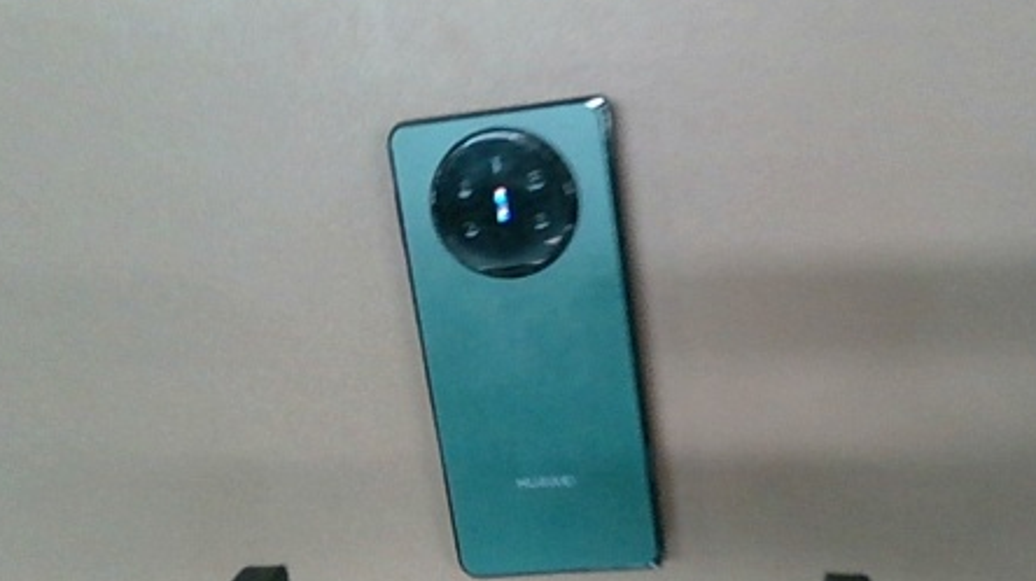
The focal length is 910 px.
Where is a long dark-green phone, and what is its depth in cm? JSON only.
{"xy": [507, 194], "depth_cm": 29.0}
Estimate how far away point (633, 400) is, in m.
0.30
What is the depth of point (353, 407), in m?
0.32
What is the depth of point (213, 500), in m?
0.33
